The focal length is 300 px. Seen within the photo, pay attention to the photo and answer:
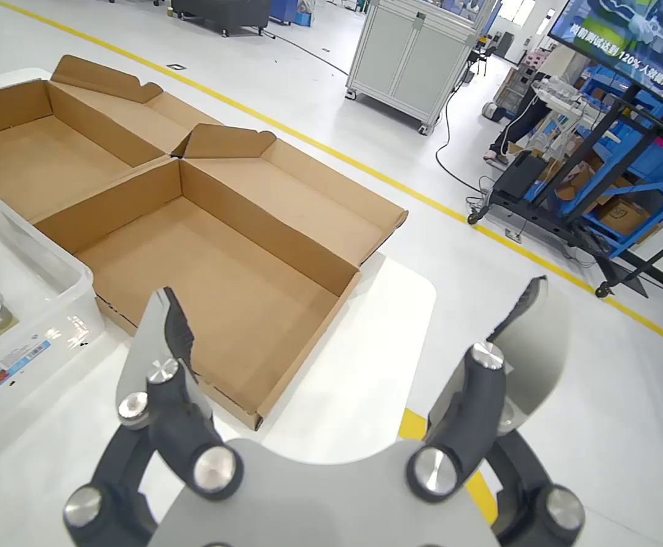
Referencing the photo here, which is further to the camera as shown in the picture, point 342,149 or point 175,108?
point 342,149

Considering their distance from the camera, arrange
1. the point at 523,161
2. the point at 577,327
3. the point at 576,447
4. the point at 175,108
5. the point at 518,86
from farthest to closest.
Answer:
the point at 518,86
the point at 523,161
the point at 577,327
the point at 576,447
the point at 175,108

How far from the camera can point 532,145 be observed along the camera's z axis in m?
2.106

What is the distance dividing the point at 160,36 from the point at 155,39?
0.111 meters

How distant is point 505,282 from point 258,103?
2065mm

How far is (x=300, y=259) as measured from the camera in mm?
432

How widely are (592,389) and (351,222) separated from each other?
1501 millimetres

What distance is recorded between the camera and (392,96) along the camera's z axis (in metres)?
2.425

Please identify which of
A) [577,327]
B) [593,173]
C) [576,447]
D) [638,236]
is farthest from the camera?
[593,173]

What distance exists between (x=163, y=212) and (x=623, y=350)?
7.178 ft

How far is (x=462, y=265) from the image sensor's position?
1.557m

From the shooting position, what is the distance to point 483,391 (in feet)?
0.248

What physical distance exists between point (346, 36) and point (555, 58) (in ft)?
10.544

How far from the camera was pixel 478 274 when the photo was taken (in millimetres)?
1537

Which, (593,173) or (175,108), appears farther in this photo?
(593,173)

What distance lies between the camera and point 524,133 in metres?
2.567

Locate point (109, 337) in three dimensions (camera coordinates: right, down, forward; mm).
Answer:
(-249, 72, 325)

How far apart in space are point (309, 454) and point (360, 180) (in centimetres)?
171.2

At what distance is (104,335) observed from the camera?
12.79 inches

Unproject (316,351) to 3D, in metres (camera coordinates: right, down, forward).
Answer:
(-0.022, 0.100, 0.377)

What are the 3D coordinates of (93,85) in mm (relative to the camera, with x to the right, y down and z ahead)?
(-470, -370, 544)

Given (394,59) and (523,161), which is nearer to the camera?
(523,161)

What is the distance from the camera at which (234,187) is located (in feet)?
1.408
